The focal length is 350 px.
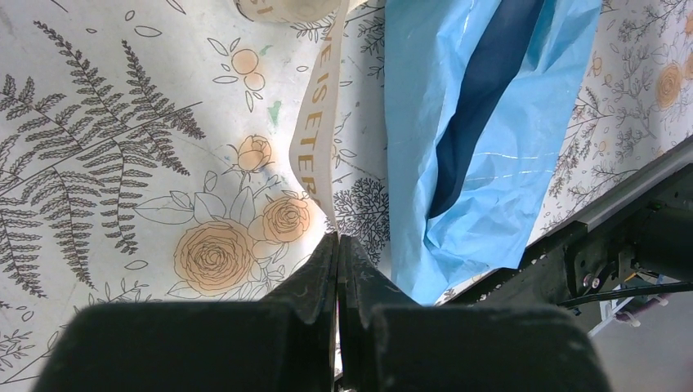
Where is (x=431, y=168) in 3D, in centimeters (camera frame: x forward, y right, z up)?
(16.8, 4.0, 1.5)

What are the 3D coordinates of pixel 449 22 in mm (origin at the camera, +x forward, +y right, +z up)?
(145, 42, 74)

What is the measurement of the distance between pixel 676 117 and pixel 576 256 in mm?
177

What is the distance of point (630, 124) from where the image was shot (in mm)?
305

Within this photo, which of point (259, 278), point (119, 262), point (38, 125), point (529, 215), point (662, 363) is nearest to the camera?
point (38, 125)

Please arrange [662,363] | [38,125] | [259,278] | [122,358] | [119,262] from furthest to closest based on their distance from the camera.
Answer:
1. [662,363]
2. [259,278]
3. [119,262]
4. [38,125]
5. [122,358]

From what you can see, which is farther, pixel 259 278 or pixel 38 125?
pixel 259 278

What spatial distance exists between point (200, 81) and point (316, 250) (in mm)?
100

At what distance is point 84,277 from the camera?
15.8cm

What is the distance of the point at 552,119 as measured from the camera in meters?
0.194

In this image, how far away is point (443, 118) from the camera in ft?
0.515

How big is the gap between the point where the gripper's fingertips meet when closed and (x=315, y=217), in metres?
0.054

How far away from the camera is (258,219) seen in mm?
186

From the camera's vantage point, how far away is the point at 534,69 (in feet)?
0.551

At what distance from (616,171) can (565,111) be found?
168mm

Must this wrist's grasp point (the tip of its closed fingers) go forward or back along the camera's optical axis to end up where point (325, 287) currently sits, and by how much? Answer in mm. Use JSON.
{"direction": "back", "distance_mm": 61}

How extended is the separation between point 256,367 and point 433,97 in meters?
0.146

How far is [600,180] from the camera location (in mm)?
304

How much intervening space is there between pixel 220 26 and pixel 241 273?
0.401 feet

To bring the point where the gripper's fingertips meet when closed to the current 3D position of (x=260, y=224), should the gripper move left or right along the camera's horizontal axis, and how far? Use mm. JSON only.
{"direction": "left", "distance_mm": 45}

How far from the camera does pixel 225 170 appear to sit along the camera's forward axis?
17.4 centimetres

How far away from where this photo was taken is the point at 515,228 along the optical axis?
21.6 cm

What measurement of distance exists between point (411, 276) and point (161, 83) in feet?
0.503

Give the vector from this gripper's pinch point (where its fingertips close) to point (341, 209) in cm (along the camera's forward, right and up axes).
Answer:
(5.6, -0.2, 1.3)

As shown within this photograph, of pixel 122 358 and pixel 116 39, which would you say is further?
pixel 116 39

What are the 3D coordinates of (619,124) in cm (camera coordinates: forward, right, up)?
(29.9, 23.3, 6.5)

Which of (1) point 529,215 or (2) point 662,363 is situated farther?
(2) point 662,363
